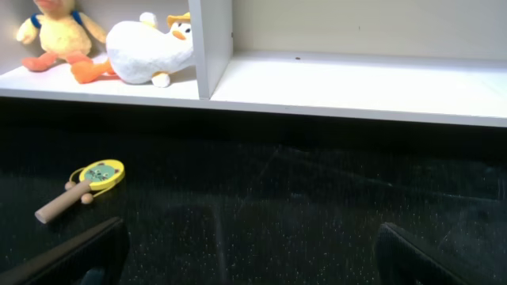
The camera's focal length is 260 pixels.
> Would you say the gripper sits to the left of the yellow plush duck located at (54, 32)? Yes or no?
No.
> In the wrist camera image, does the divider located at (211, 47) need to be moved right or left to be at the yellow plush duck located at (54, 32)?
Left.
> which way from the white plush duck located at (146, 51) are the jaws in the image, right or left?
Right.
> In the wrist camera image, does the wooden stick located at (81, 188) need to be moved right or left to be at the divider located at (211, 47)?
Right.
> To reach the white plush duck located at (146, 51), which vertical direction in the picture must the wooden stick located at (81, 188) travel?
Up.
